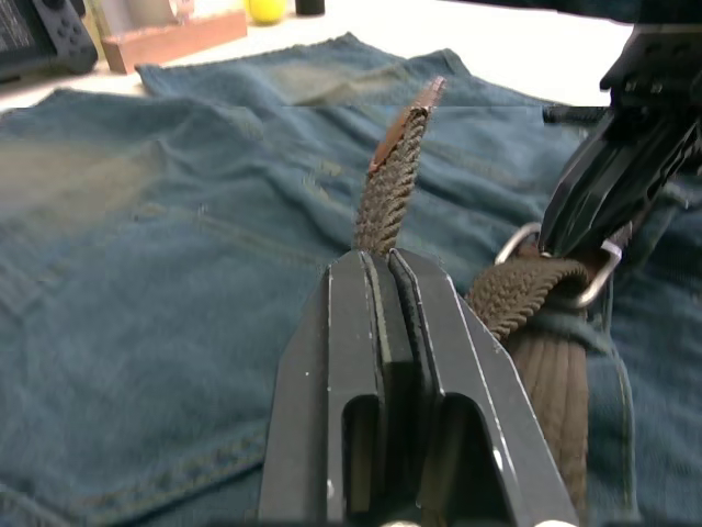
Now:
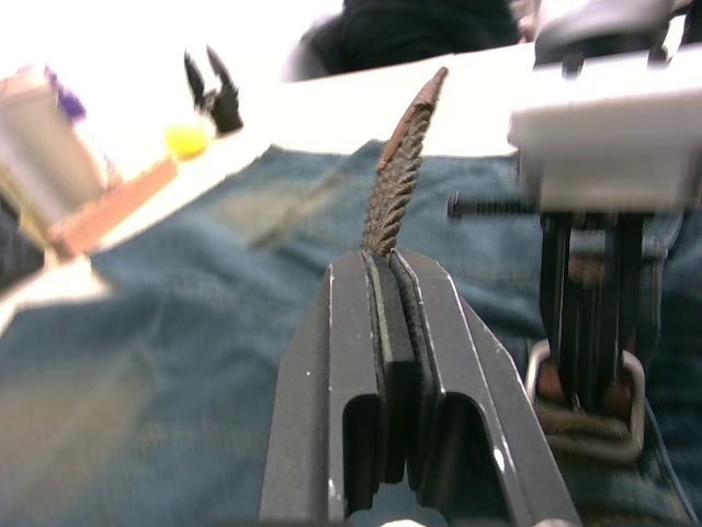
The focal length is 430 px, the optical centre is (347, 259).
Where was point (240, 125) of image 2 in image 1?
[322, 12]
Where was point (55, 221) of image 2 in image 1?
[115, 33]
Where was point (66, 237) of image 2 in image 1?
[121, 50]
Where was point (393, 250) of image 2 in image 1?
on the gripper
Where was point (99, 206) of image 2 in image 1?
[162, 31]
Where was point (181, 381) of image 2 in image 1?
[191, 177]
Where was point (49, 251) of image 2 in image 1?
[102, 61]
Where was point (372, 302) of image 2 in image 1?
on the gripper
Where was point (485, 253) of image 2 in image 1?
[516, 165]
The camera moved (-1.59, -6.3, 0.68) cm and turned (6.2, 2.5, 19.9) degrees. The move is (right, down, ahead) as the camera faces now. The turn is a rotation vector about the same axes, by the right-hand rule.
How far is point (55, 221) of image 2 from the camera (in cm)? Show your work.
Same point in image 1: (115, 33)
Lens distortion: small
Corrected for the turn = (115, 33) rotated by (-6.2, -2.5, -19.9) degrees = (45, 176)
Disparity in y = 176 - 221 = -45 px
Pixels from centre = 176 - 259 = -83 px
Depth = (focal length * move down - pixels from centre * move ahead) / disparity = (430 * (-6.3) - (-83) * 0.68) / (-45) = (-2709 - (-56.44)) / (-45) = -2652.56 / (-45) = 58.9 cm
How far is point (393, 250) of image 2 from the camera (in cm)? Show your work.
Same point in image 1: it moves with the camera, so can't triangulate
Depth: about 8.8 cm
